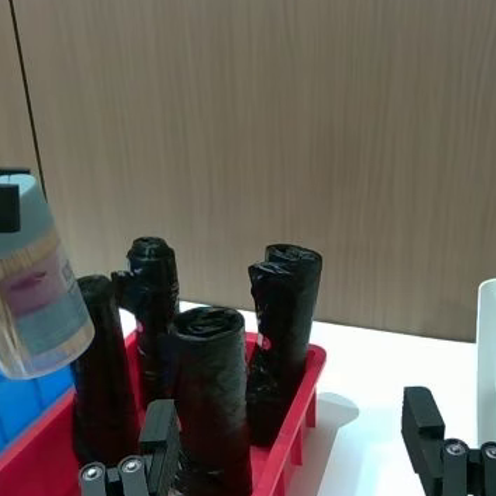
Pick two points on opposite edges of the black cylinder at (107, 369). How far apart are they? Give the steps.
Real size ≈ 3.8 cm
Endpoints: (72, 371), (128, 369)
Size in pixels = √((128 − 72)² + (371 − 369)²) = 56 px
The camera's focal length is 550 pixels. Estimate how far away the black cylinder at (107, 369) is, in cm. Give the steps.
Distance = focal length × real size / size in pixels = 550 × 3.8 / 56 = 37.3 cm
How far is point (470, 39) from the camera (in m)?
0.507
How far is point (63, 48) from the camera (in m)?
0.637
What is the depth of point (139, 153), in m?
0.657
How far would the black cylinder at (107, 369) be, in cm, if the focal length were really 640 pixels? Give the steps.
Distance = focal length × real size / size in pixels = 640 × 3.8 / 56 = 43.4 cm
